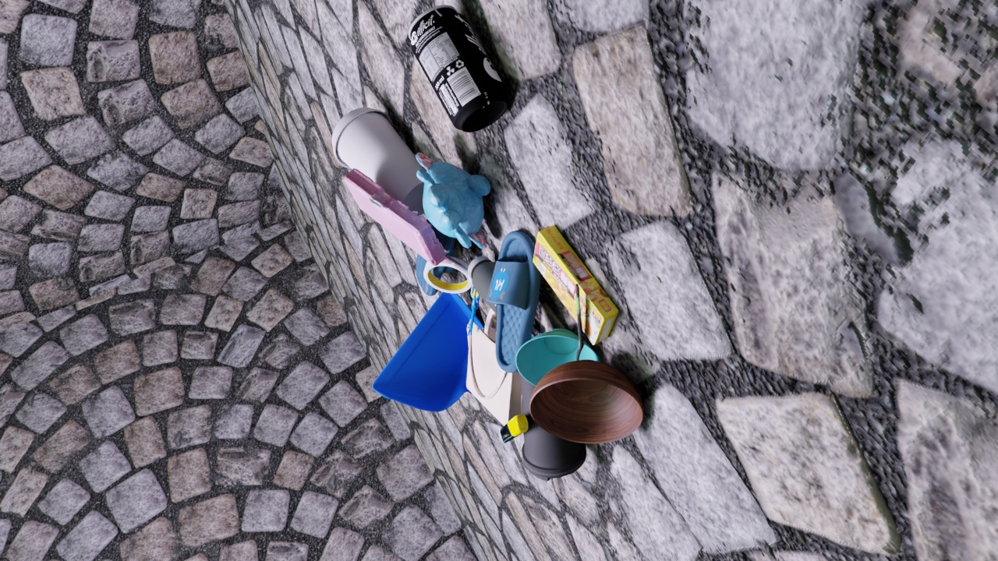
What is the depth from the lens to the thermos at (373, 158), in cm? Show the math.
Edges: (334, 128), (422, 185)
Actual span parallel to the image plane ≈ 19.8 cm
Span in the image = √((422 - 334)² + (185 - 128)²) = 105 px
Focal length ≈ 720 px
Distance from the camera = focal length · actual span / span in the image = 720 · 19.8 / 105 = 135.8 cm
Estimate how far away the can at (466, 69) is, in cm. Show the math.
Edges: (427, 11), (492, 124)
Actual span parallel to the image plane ≈ 16.5 cm
Span in the image = √((492 - 427)² + (124 - 11)²) = 130 px
Distance from the camera = focal length · actual span / span in the image = 720 · 16.5 / 130 = 91.4 cm
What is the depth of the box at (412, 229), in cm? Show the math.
Edges: (343, 177), (466, 270)
Actual span parallel to the image plane ≈ 27.2 cm
Span in the image = √((466 - 343)² + (270 - 177)²) = 154 px
Distance from the camera = focal length · actual span / span in the image = 720 · 27.2 / 154 = 127.2 cm
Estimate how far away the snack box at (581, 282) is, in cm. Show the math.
Edges: (537, 233), (610, 334)
Actual span parallel to the image plane ≈ 16.3 cm
Span in the image = √((610 - 537)² + (334 - 233)²) = 125 px
Distance from the camera = focal length · actual span / span in the image = 720 · 16.3 / 125 = 93.9 cm
